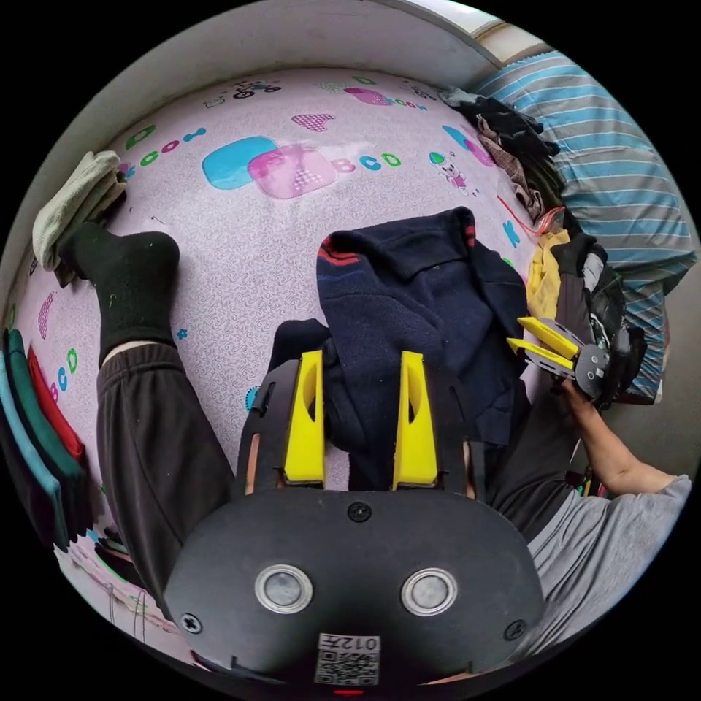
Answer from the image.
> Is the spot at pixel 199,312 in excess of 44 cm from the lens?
Nope.
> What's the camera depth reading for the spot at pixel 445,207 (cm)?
42.6
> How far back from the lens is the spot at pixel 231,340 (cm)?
30.1
